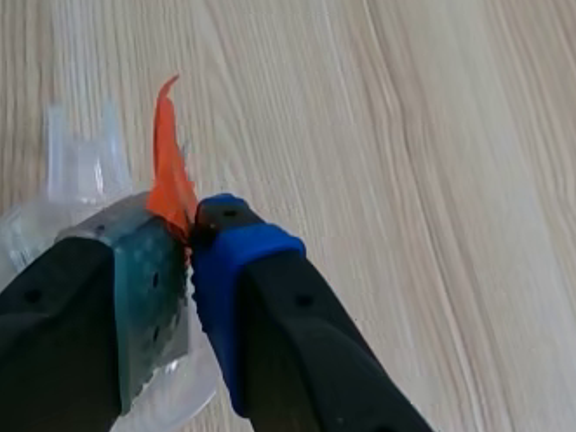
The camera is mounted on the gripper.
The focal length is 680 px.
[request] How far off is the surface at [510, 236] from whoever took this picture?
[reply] 14.6 inches
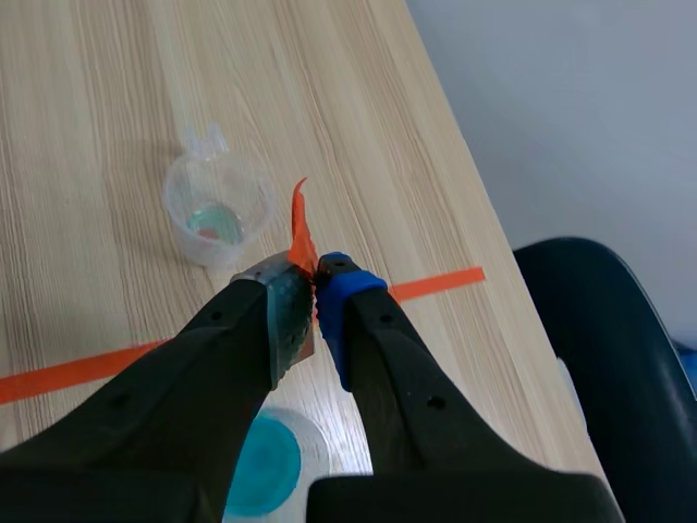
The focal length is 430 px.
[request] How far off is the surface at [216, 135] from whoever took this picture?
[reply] 16.0 inches
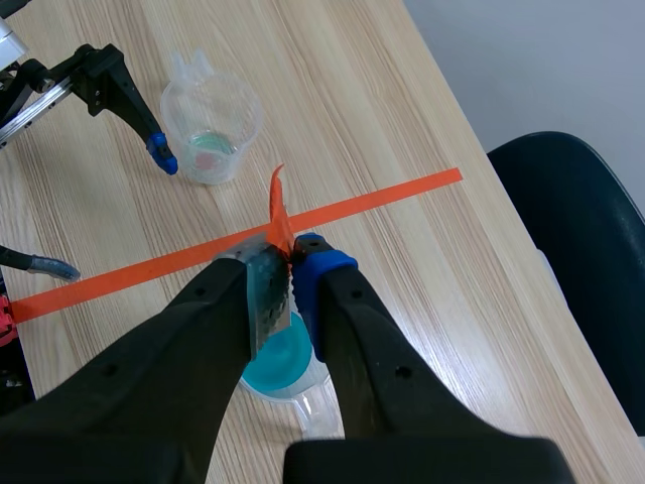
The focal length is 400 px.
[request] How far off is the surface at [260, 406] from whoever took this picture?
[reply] 15.1 inches
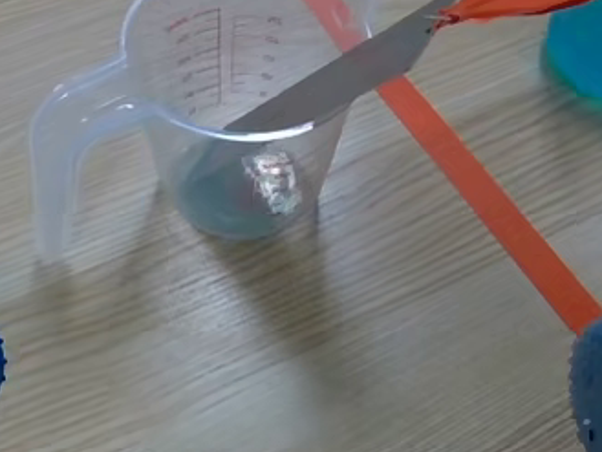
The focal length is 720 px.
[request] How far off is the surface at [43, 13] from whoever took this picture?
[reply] 15.2 inches
